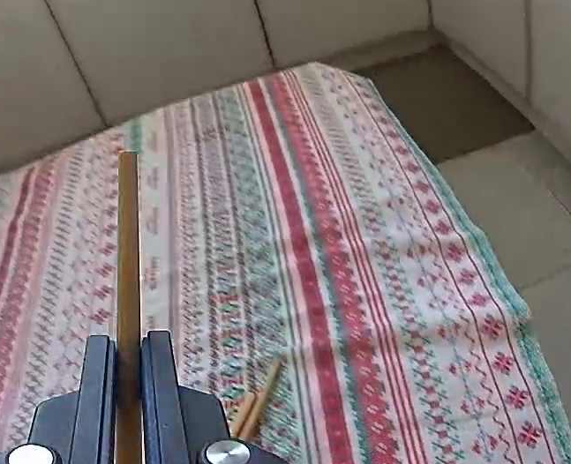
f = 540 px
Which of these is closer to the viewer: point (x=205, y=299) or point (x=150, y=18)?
Point (x=205, y=299), by the look of it.
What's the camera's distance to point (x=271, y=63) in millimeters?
I'd say 1168 mm.
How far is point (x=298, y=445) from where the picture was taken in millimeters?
That's 342 mm.
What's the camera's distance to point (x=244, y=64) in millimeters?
Estimated at 1152 mm.
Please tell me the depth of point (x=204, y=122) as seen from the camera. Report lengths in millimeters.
Maybe 643 mm.
